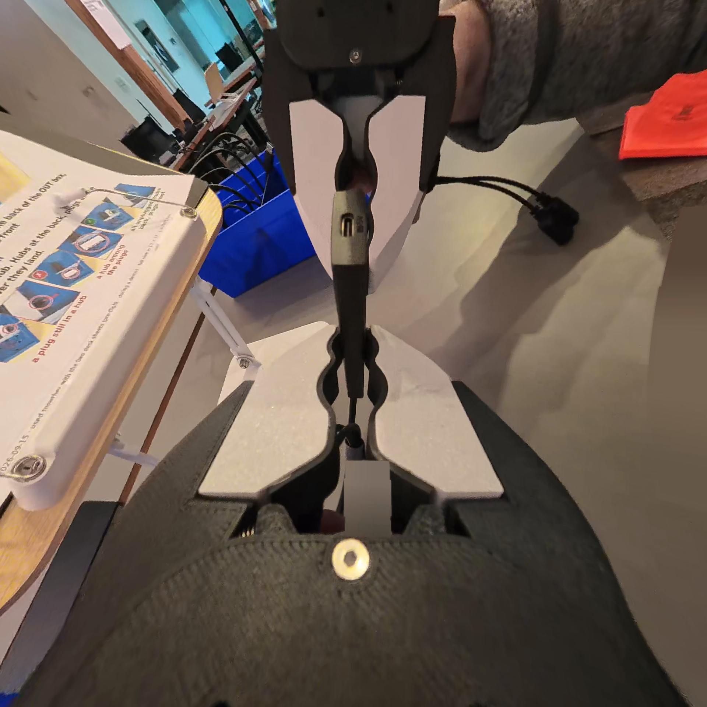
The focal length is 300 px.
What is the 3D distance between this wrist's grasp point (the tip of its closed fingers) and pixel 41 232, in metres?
0.238

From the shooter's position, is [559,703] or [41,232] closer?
[559,703]

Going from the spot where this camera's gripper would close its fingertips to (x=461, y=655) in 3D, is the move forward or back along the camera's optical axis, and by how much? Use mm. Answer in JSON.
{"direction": "back", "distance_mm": 103}

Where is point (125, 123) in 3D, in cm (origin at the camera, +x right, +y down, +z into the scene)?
(-381.5, -384.6, 496.9)

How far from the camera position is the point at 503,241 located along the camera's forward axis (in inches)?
11.67

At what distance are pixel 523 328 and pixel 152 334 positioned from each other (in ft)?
0.904

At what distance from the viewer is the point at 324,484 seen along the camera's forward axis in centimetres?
7.3

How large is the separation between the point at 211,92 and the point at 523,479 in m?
4.019

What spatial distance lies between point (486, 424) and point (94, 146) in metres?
0.378

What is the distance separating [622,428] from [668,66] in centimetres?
28.0

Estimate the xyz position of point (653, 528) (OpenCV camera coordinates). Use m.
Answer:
(0.156, 0.091, 0.154)

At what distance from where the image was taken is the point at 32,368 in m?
0.165

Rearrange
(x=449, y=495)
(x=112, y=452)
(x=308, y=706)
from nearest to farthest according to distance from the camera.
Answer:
(x=308, y=706) → (x=449, y=495) → (x=112, y=452)

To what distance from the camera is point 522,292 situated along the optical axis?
25.7 centimetres

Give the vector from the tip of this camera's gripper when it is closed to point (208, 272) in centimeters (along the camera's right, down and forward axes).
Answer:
(-22.3, -11.5, 31.6)

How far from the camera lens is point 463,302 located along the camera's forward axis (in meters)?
0.282

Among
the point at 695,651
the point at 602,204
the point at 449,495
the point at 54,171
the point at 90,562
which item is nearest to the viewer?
the point at 449,495

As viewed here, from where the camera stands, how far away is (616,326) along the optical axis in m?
0.209

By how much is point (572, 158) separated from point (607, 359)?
0.237 metres

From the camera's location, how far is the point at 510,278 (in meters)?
0.270

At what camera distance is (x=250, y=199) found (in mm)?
563

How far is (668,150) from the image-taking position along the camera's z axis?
1088 millimetres

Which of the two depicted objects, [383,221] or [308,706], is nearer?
[308,706]

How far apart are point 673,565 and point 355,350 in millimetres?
190

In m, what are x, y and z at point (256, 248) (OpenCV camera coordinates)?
(-0.141, -0.153, 0.431)

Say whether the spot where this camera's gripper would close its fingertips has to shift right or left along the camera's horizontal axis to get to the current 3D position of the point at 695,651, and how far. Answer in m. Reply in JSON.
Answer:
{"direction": "right", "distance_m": 0.150}

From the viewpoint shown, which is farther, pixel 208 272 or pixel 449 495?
pixel 208 272
